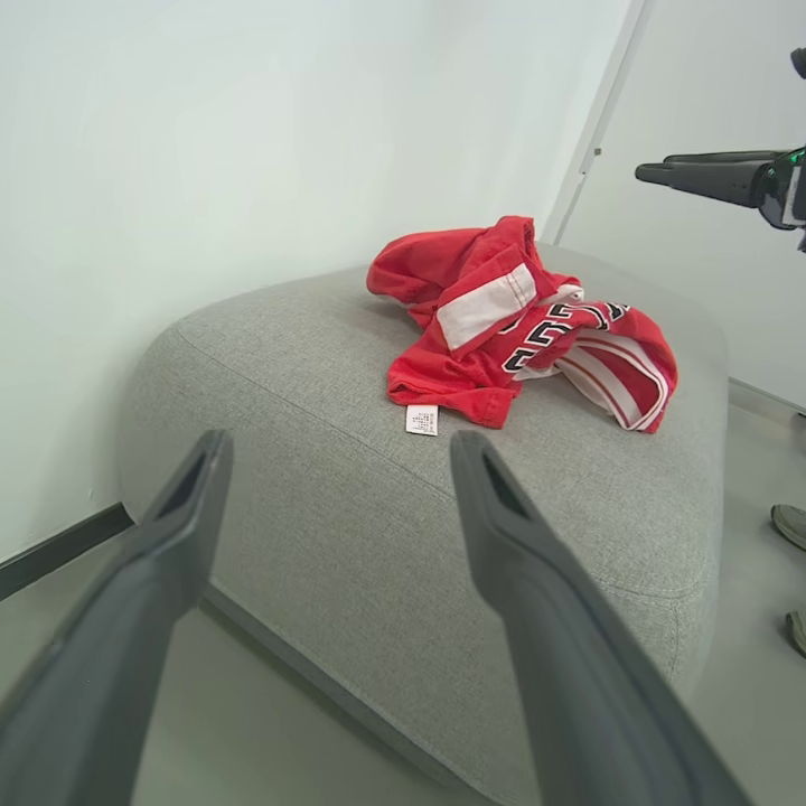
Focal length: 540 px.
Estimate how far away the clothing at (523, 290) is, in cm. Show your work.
Real span ≈ 15.0 cm
Edges: (520, 390), (526, 218)
Span in the image = √((526 − 520)² + (390 − 218)²) = 172 px
Depth = focal length × real span / span in the image = 540 × 15.0 / 172 = 47.1 cm
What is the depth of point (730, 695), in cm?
69.0
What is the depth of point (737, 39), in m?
1.136
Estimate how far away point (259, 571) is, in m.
0.485
